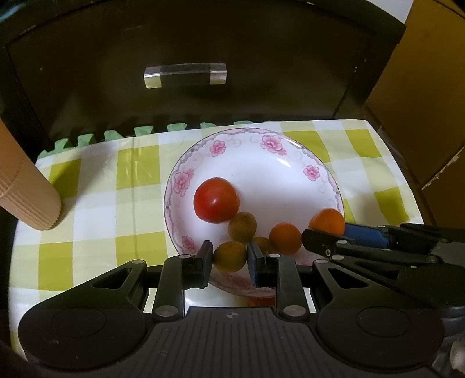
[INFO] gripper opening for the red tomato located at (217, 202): 4.1 centimeters
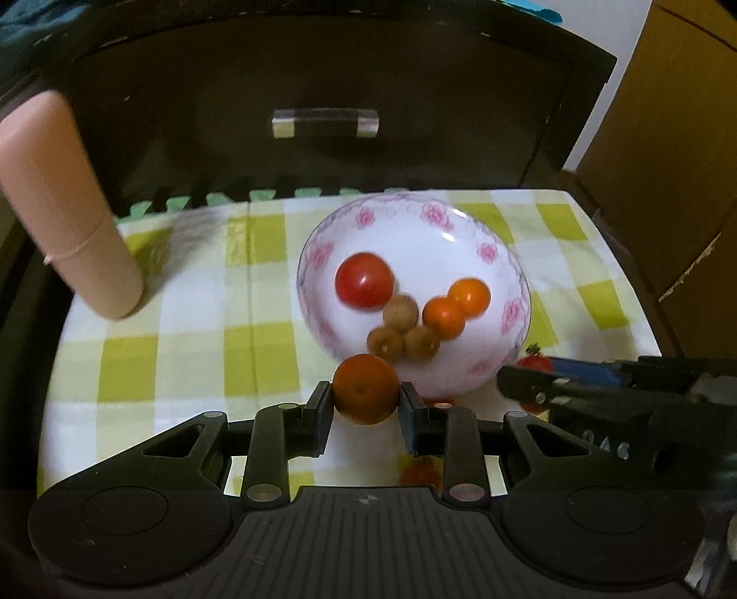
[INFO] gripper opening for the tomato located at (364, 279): 4.2 centimeters
